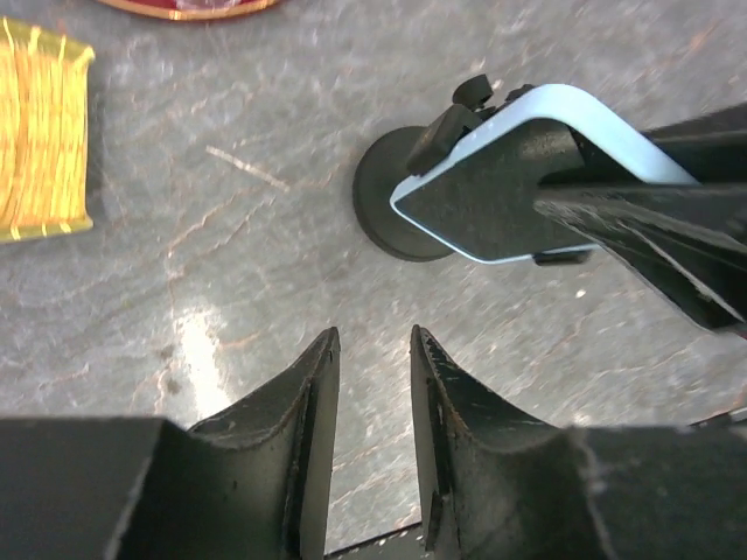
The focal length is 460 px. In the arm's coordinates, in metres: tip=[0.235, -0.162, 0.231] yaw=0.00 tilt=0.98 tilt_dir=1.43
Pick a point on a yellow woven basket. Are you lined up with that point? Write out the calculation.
Yellow woven basket: pixel (42, 63)
Where the gripper would land if lowered straight down: (321, 327)
Offset right in the picture: about -0.193 m
Offset up in the picture: about 0.179 m
Picture right, in the arm's axes = (cos(yaw), sin(yaw)) = (cos(0.00), sin(0.00)) = (1.000, 0.000)
Picture up, in the arm's axes = (-sin(yaw), cos(yaw)) = (0.000, 1.000)
Move = offset right * picture right + offset up * picture up = -0.193 * (1.000, 0.000) + 0.179 * (0.000, 1.000) = (-0.193, 0.179) m
New position = tip + move = (0.235, -0.162) + (-0.193, 0.179) = (0.042, 0.017) m
Distance to move = sqrt((-0.193)^2 + 0.179^2) = 0.263 m
Lined up (within 0.02 m)? 0.263 >= 0.02, so no
